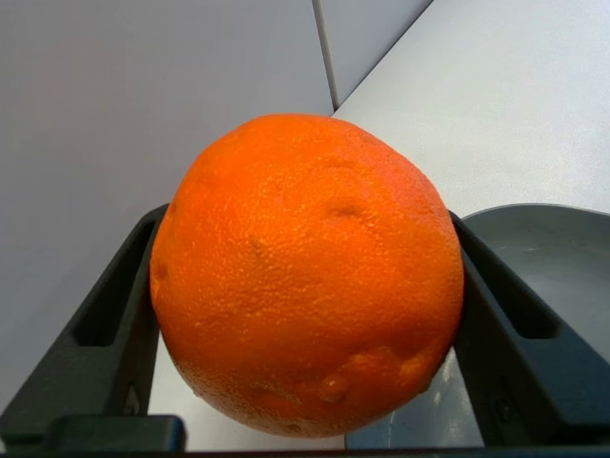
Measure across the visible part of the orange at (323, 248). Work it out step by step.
Real size ~ 6.3 cm
Opposite edges: (235, 418), (380, 140)
Size in the image = sqrt((380 - 235)**2 + (418 - 140)**2) = 314 px
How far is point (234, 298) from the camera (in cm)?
6.9
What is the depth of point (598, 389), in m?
0.064
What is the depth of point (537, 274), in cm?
16.2
